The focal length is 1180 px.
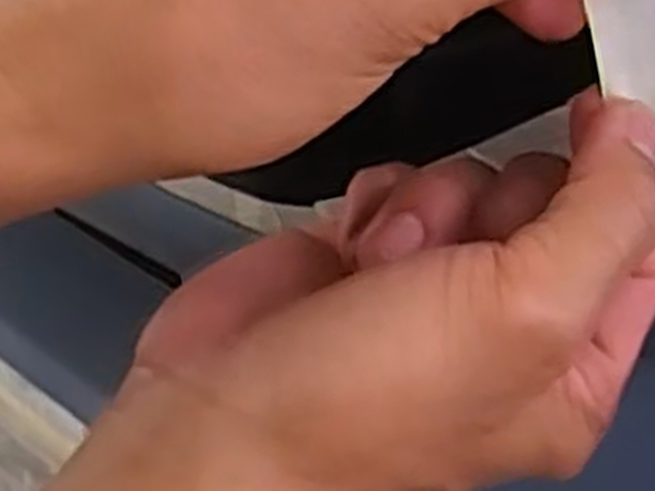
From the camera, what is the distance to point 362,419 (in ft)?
0.737

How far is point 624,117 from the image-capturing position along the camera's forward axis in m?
0.252

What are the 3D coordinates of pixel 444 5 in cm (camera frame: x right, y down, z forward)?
(2.1, -4.3, 21.1)

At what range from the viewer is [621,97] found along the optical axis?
0.259m

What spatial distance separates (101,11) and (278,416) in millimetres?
83

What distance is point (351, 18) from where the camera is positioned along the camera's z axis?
202 mm

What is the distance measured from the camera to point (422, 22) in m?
0.209

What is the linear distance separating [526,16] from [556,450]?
0.096 m

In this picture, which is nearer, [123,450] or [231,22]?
[231,22]

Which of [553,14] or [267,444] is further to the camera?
[553,14]

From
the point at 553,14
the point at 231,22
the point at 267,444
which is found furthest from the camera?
the point at 553,14

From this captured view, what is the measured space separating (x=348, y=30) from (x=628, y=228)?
0.241 ft

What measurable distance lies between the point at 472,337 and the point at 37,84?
9.2 centimetres

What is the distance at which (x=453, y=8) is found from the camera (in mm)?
214

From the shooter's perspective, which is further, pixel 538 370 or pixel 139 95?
pixel 538 370

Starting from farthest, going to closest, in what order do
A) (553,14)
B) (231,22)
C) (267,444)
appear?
(553,14) > (267,444) > (231,22)

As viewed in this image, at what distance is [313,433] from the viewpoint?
0.739ft

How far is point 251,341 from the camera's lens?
239mm

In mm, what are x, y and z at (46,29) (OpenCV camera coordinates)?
(-49, -37, 204)

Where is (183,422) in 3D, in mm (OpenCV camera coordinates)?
(-29, 35, 239)

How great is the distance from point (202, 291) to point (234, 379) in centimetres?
3.2

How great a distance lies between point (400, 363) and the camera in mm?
224
